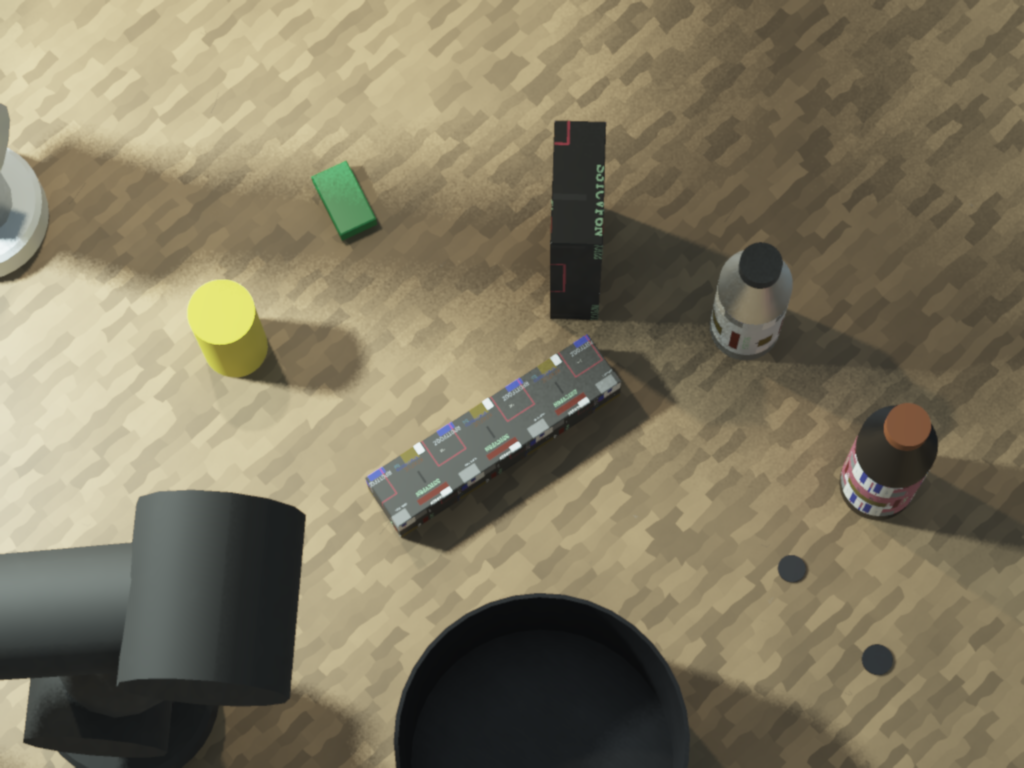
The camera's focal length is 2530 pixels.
- the surface at (767, 190) distance from viewpoint: 1.93 m
- the cylinder at pixel (227, 328) distance from lens: 1.81 m
- depth at the bottle at pixel (751, 302): 1.78 m
- lens-to-surface at (661, 677) distance: 1.76 m
- the box at pixel (577, 219) depth from viewpoint: 1.74 m
